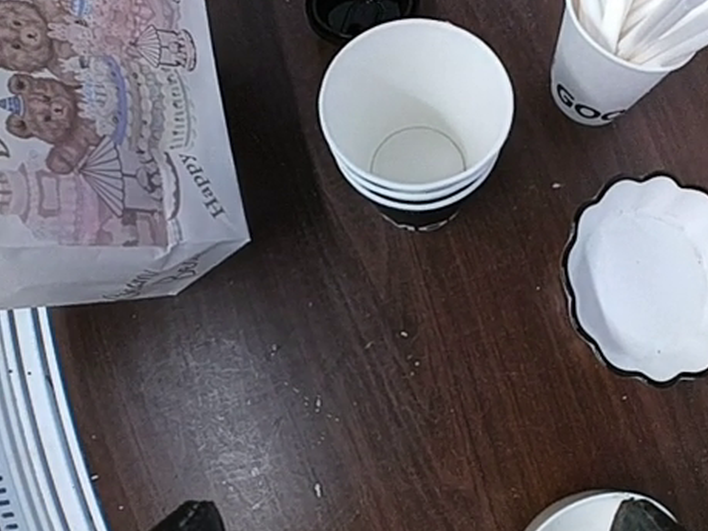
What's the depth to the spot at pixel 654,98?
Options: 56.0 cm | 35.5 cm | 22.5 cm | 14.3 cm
35.5 cm
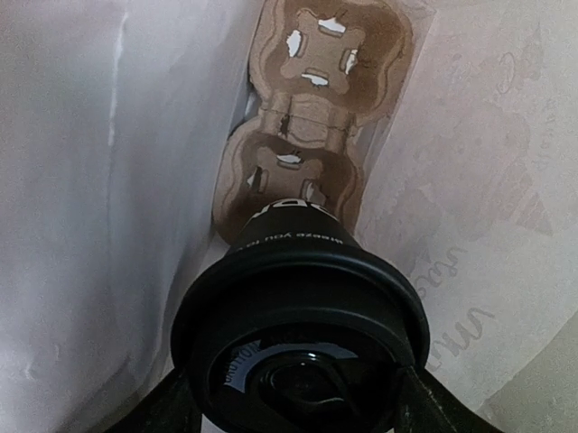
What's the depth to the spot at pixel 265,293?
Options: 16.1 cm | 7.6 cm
7.6 cm
